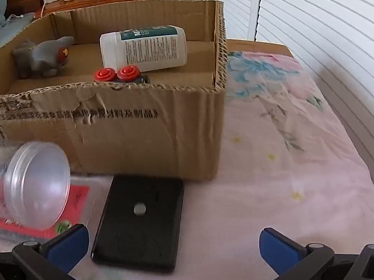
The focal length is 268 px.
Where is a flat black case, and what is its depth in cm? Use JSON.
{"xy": [141, 222], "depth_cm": 16.4}
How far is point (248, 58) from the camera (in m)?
0.33
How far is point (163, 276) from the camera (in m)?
0.15
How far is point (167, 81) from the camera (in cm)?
25.0
